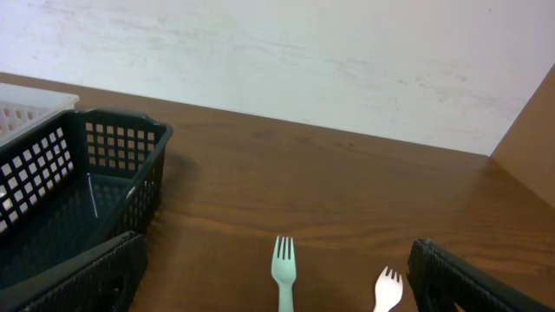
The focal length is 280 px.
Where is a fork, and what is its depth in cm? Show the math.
Location: (284, 269)
Edge pixels: (271, 274), (296, 274)
Apparent size = 296 − 271 = 25 px
Physical size ≈ 2.5 cm
Depth = focal length × physical size / apparent size = 280 × 2.5 / 25 = 28.0 cm
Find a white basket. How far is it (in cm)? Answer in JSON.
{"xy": [29, 104], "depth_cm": 33.5}
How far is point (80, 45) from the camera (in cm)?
54.1
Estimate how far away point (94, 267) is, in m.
0.07
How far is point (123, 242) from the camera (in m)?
0.09
